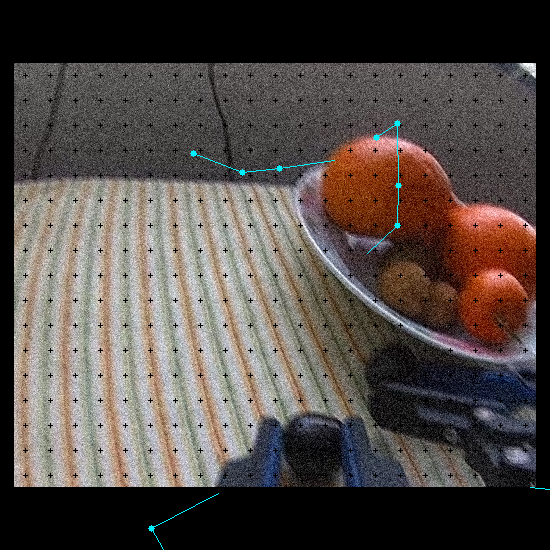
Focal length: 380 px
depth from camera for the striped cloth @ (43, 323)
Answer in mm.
140
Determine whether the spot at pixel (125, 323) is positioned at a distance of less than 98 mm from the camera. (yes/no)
no
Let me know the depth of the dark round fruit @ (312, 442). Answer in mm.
110
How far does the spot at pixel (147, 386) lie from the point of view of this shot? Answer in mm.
134
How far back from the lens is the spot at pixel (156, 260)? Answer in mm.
186
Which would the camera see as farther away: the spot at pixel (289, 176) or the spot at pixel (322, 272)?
spot at pixel (289, 176)
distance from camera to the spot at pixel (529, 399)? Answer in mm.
122
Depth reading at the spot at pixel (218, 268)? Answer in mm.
192
